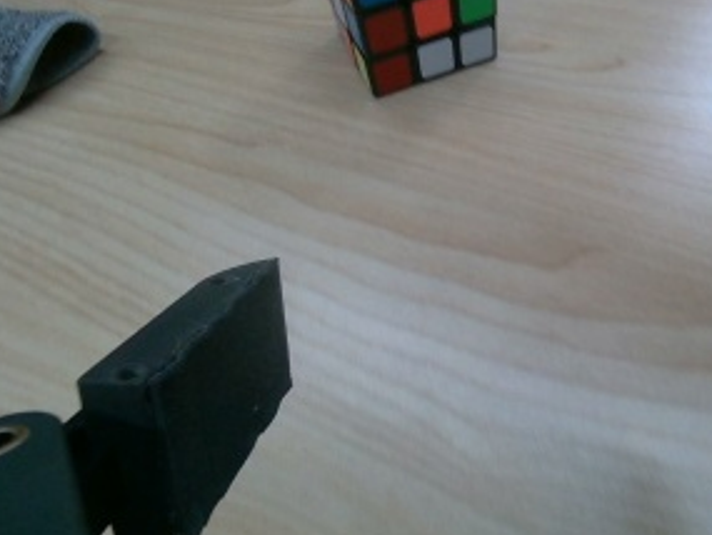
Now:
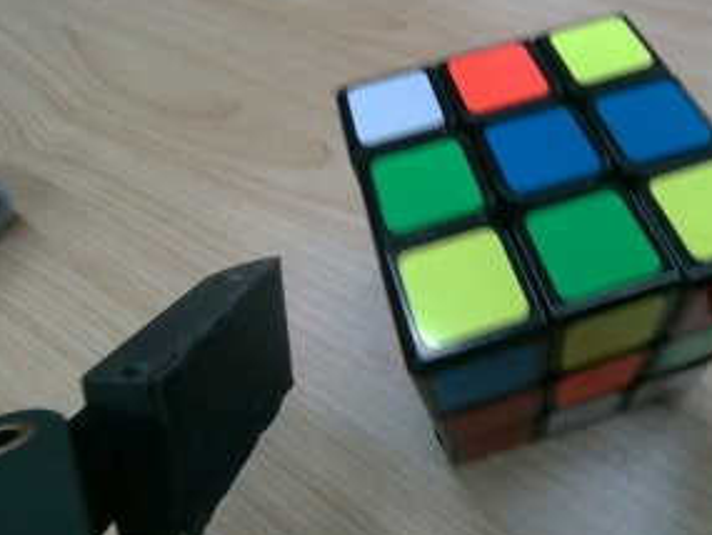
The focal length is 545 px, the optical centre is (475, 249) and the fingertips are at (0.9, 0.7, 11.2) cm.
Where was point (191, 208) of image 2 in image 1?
[211, 28]
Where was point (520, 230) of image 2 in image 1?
out of view
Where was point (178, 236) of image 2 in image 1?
[208, 40]
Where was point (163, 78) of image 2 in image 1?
out of view
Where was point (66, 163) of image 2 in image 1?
[121, 20]
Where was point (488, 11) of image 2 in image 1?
out of view
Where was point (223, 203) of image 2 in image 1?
[232, 24]
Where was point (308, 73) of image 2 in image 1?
out of view
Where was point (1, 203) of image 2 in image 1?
[91, 31]
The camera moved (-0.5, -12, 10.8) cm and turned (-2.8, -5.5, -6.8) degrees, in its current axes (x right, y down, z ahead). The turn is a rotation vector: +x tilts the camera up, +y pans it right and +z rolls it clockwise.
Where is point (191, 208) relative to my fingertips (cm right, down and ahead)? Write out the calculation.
In image 1: (211, 28)
Lens distortion: small
Corrected for the turn = (211, 28) rotated by (2.8, 5.5, 6.8) degrees = (296, -21)
Shift in y = -21 - 208 = -229 px
Pixels from centre = -21 - 249 = -270 px
Depth = (focal length * move down - pixels from centre * move ahead) / shift = (545 * (-12) - (-270) * 10.8) / (-229) = (-6540 - (-2916)) / (-229) = -3624 / (-229) = 15.8 cm
Right of the camera = (x - centre x) * depth / focal length = (191 - 475) * 15.8 / 545 = -8.2 cm
Down from the camera = (y - centre y) * depth / focal length = (208 - 249) * 15.8 / 545 = -1.2 cm
From the fingertips = (right, down, depth) - fingertips = (-8.2, -1.2, 15.8) - (0.9, 0.7, 11.2) = (-9.1, -1.9, 4.6) cm
Between the fingers? no
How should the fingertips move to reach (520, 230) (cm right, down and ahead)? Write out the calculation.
In image 1: out of view, so can't triangulate
Estimated depth ≈ 7.9 cm
Right of the camera = (x - centre x) * depth / focal length = (520 - 475) * 7.9 / 545 = 0.7 cm
Down from the camera = (y - centre y) * depth / focal length = (230 - 249) * 7.9 / 545 = -0.3 cm
From the fingertips = (right, down, depth) - fingertips = (0.7, -0.3, 7.9) - (0.9, 0.7, 11.2) = (-0.2, -1.0, -3.3) cm
Between the fingers? no
